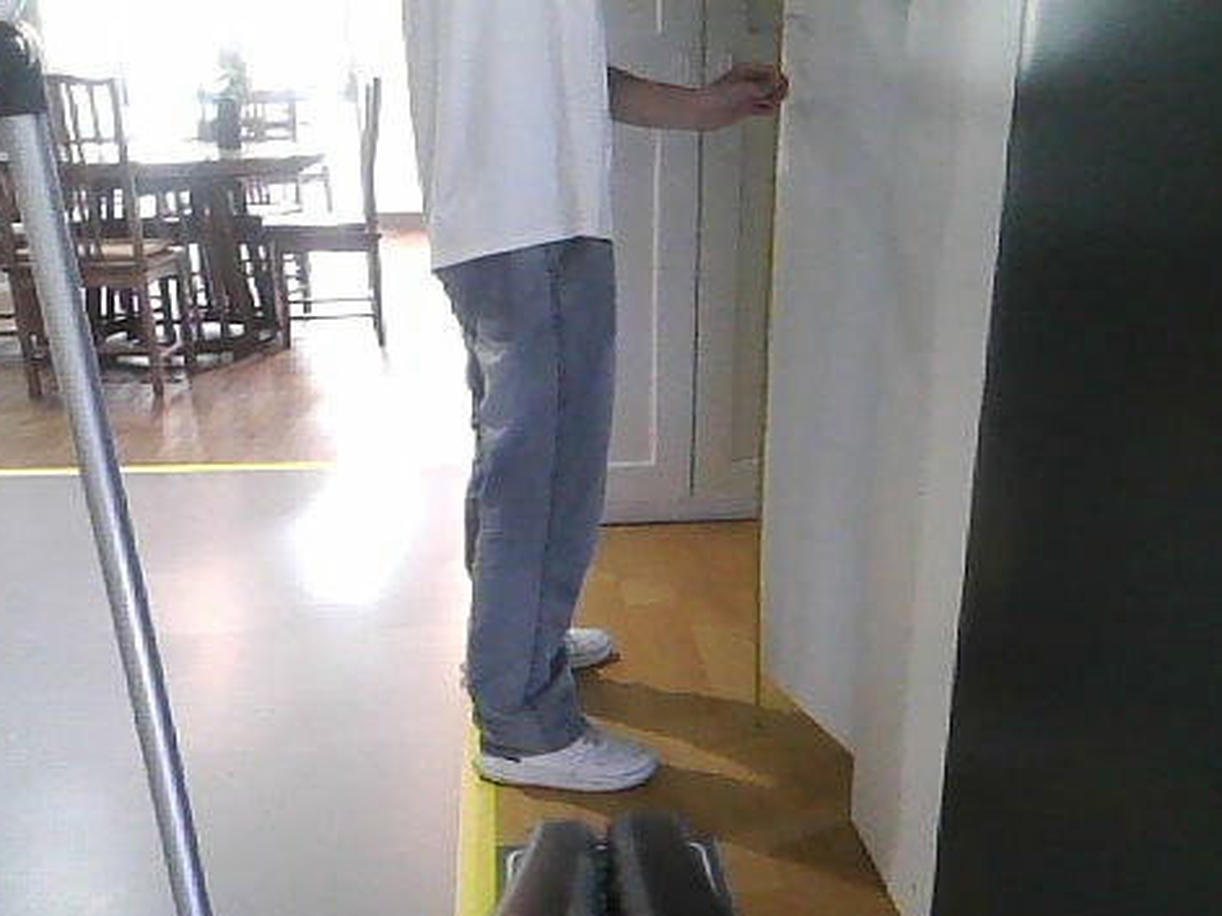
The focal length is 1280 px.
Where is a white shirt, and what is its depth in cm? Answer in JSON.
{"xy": [509, 89], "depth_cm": 160.8}
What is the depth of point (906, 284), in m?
1.502
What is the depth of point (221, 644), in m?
2.486
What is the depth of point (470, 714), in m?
2.192
